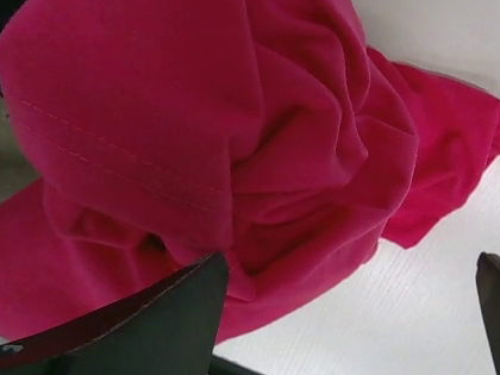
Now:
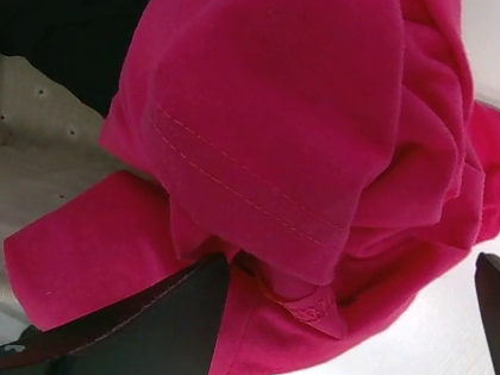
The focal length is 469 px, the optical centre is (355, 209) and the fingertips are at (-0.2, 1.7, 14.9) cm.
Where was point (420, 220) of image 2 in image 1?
[320, 182]
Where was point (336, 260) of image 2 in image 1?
[228, 224]
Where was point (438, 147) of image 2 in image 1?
[320, 105]
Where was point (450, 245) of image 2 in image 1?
[371, 206]
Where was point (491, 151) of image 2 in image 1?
[445, 119]
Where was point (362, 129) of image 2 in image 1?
[220, 92]
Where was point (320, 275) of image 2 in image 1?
[209, 239]
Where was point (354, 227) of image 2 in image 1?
[245, 193]
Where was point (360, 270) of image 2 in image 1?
[273, 237]
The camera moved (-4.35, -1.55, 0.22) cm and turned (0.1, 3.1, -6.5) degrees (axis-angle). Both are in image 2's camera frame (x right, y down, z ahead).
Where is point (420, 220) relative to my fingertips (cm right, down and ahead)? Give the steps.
Match in image 1: (320, 182)
Lens distortion: small
Corrected for the turn = (320, 182) rotated by (-0.1, -3.1, 6.5) degrees = (298, 177)
Parallax in x = 298 - 420 = -122 px
Pixels from centre = 298 - 355 = -57 px
Depth = (focal length · move right - pixels from centre · move ahead) / parallax = (469 · (-4.35) - (-57) · 0.22) / (-122) = (-2040.15 - (-12.54)) / (-122) = -2027.61 / (-122) = 16.6 cm
Right of the camera = (x - centre x) · depth / focal length = (420 - 355) · 16.6 / 469 = 2.3 cm
Down from the camera = (y - centre y) · depth / focal length = (220 - 209) · 16.6 / 469 = 0.4 cm
Offset = (right, down, depth) - fingertips = (2.3, 0.4, 16.6) - (-0.2, 1.7, 14.9) = (2.5, -1.3, 1.7) cm
Between the fingers? no
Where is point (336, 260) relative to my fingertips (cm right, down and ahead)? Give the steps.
Match in image 1: (228, 224)
Lens distortion: small
Corrected for the turn = (228, 224) rotated by (-0.1, -3.1, 6.5) degrees = (199, 209)
Parallax in x = 199 - 336 = -137 px
Pixels from centre = 199 - 355 = -156 px
Depth = (focal length · move right - pixels from centre · move ahead) / parallax = (469 · (-4.35) - (-156) · 0.22) / (-137) = (-2040.15 - (-34.32)) / (-137) = -2005.83 / (-137) = 14.6 cm
Right of the camera = (x - centre x) · depth / focal length = (336 - 355) · 14.6 / 469 = -0.6 cm
Down from the camera = (y - centre y) · depth / focal length = (260 - 209) · 14.6 / 469 = 1.6 cm
Offset = (right, down, depth) - fingertips = (-0.6, 1.6, 14.6) - (-0.2, 1.7, 14.9) = (-0.4, -0.1, -0.3) cm
Between the fingers? yes
